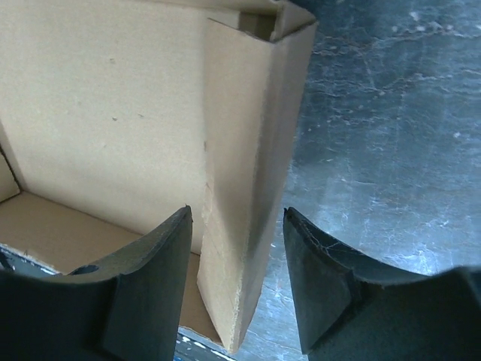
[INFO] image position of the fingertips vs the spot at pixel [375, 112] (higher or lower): lower
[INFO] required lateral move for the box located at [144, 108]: left
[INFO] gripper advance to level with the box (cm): 7.0
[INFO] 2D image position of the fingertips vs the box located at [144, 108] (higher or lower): lower
